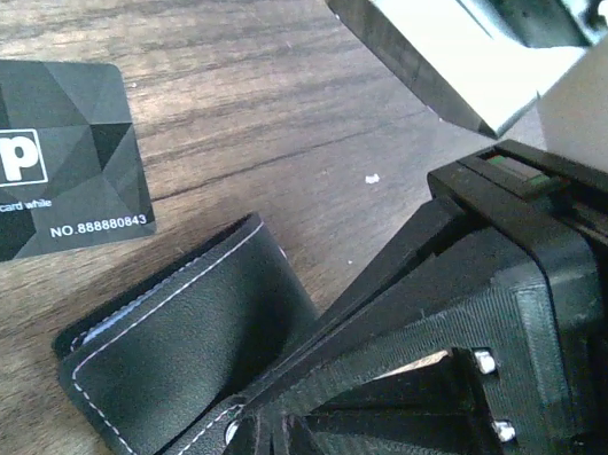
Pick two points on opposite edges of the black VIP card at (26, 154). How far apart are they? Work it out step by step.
Real size ≈ 5.4 cm
Edge pixels: (26, 62), (26, 256)
Size in the image = 256 - 62 = 194 px
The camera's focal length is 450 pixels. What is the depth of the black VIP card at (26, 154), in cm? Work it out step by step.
Depth = focal length × real size / size in the image = 450 × 5.4 / 194 = 12.5 cm
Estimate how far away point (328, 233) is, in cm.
17.6
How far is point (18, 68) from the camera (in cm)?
12.2
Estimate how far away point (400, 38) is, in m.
0.08
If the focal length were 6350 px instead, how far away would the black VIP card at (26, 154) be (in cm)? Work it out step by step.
Depth = focal length × real size / size in the image = 6350 × 5.4 / 194 = 176.8 cm
